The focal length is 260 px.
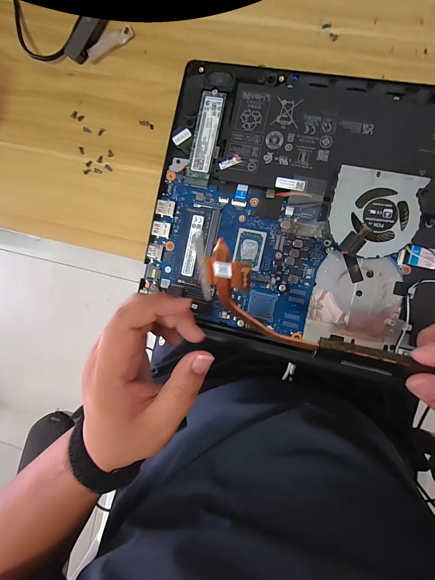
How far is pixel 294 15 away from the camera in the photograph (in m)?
0.234

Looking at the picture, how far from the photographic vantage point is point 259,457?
9.02 inches

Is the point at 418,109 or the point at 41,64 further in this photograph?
the point at 41,64

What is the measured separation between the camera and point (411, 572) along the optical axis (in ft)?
0.604

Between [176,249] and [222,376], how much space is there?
209 millimetres

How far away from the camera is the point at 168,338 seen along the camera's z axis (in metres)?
0.212

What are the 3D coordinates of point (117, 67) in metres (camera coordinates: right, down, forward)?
(-0.098, -0.218, 0.258)

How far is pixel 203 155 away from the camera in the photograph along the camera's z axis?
239mm

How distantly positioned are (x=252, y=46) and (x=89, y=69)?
0.161 meters

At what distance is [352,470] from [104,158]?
36.8 centimetres

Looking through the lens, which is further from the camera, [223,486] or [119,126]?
[119,126]

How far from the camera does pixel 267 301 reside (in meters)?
0.238

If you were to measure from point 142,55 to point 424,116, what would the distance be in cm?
25.8

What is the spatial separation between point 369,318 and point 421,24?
9.81 inches

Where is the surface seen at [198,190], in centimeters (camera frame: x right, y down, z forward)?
(-1.8, -9.2, 24.4)

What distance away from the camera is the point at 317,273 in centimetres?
23.5

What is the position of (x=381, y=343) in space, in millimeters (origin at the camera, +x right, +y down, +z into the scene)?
(142, 47, 228)

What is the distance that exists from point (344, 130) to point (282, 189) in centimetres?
6.8

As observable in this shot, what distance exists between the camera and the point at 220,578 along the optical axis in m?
0.167

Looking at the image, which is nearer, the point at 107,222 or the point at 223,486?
the point at 223,486

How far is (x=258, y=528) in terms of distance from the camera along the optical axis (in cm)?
19.4
